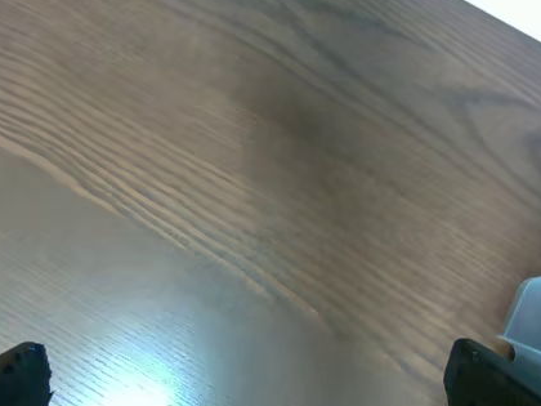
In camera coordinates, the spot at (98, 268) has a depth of 353 mm.
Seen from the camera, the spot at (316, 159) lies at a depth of 398 mm.
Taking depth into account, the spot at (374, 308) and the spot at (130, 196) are 242 mm apart.
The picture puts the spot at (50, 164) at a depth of 359 mm.
